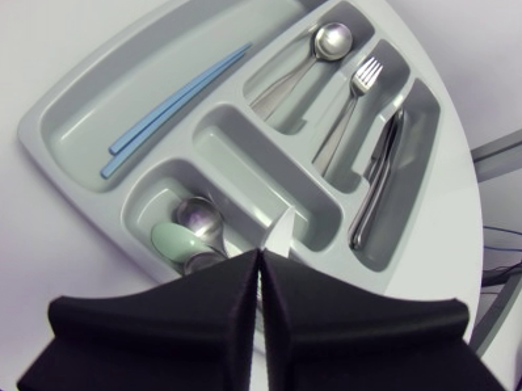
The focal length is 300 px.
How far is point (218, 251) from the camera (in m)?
0.197
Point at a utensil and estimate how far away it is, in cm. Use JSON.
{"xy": [332, 37], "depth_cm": 31.8}
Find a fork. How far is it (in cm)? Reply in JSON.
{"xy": [358, 82], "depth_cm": 33.0}
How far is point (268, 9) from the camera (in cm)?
31.6
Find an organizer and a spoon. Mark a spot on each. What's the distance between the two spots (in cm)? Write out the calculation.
Organizer: pixel (230, 158), depth ~ 22.6 cm
Spoon: pixel (198, 214), depth ~ 19.9 cm
Gap in the image plane ~ 4.4 cm
Depth gap = 22.6 - 19.9 = 2.7 cm
Distance = sqrt(gap in the image plane**2 + depth gap**2) = sqrt(4.4**2 + 2.7**2) = 5.2 cm
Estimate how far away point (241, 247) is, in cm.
21.5
